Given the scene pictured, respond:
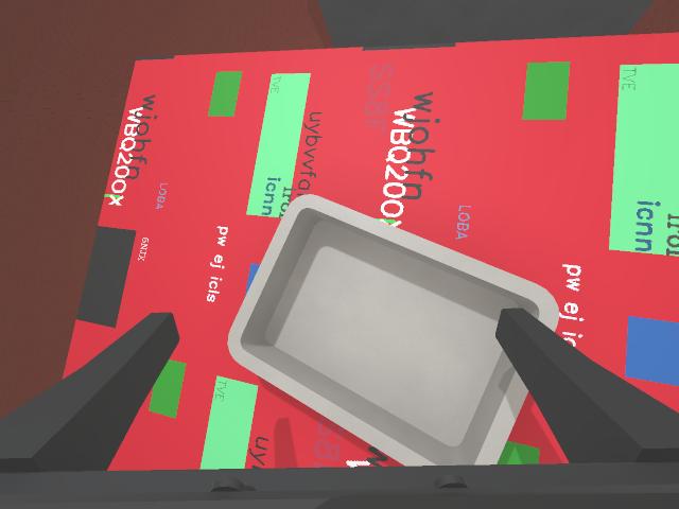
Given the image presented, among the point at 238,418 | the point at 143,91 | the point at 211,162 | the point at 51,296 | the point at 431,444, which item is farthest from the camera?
the point at 51,296

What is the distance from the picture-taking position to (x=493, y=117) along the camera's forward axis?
16.6 centimetres

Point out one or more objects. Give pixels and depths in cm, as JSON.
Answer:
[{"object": "tray", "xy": [386, 334], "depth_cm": 16.1}]

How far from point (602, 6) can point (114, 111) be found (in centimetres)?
133.9

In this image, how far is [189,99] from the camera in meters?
0.214

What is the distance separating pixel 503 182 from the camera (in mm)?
161

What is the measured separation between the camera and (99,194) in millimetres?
1063

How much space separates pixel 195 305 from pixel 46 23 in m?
1.765

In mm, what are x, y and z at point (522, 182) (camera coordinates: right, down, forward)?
(91, -36, 158)

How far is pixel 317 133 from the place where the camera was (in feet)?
0.619

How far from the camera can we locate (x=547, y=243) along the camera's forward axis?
0.499 ft

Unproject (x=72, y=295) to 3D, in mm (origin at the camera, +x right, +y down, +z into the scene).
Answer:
(-868, 133, 1031)

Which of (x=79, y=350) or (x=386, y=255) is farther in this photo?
(x=79, y=350)

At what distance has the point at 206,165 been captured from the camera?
0.669 feet

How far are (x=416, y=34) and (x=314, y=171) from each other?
1.905ft

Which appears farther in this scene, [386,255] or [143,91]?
[143,91]

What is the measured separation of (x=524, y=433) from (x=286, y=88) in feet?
0.738

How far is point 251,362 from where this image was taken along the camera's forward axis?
0.148m
